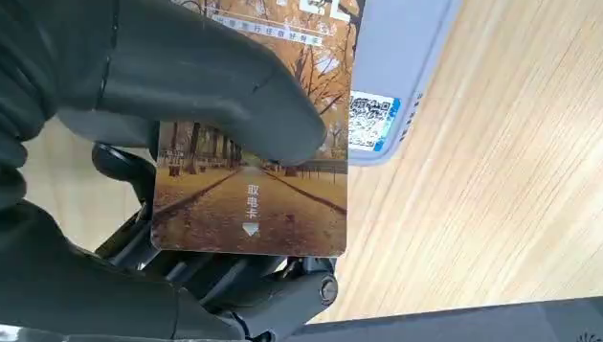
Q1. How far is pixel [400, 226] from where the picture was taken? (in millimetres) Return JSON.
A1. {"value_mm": 203}

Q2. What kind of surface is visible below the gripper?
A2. A light wood-grain surface.

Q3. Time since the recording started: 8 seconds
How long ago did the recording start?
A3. The recording started 8 seconds ago.

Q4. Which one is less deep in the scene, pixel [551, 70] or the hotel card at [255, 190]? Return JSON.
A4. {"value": "hotel card at [255, 190]"}

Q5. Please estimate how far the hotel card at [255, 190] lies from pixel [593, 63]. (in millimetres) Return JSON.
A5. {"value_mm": 165}

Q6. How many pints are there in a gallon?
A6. There are eight pints in a gallon.

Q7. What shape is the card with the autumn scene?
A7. It is a flat rectangle with rounded corners.

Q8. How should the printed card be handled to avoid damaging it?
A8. Grip it gently without bending it.

